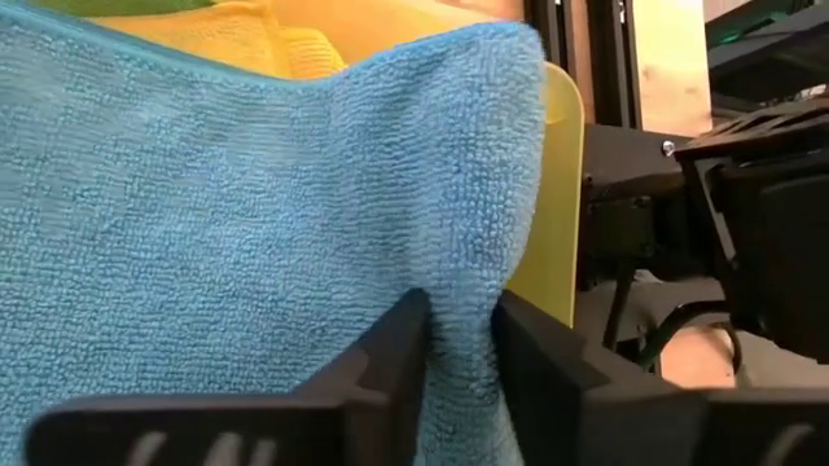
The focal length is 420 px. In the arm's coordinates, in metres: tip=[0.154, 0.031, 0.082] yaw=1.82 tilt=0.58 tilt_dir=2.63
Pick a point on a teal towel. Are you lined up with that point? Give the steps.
Teal towel: pixel (261, 220)
Spot straight below the gripper: (462, 305)
Error right in the picture ≈ -0.048 m
Error up in the picture ≈ 0.023 m
Picture right, in the arm's axes = (cos(yaw), sin(yaw)) = (cos(1.82), sin(1.82)) = (-0.247, 0.969)
Picture up, in the arm's axes = (-sin(yaw), cos(yaw)) = (-0.969, -0.247)
Move = error right × picture right + error up × picture up = -0.048 × (-0.247, 0.969) + 0.023 × (-0.969, -0.247) = (-0.010, -0.052) m
Target = tip + move = (0.154, 0.031) + (-0.010, -0.052) = (0.144, -0.021) m
Length of the move = √((-0.010)² + (-0.052)²) = 0.053 m
Lined up (within 0.02 m)? 0.053 ≥ 0.02, so no
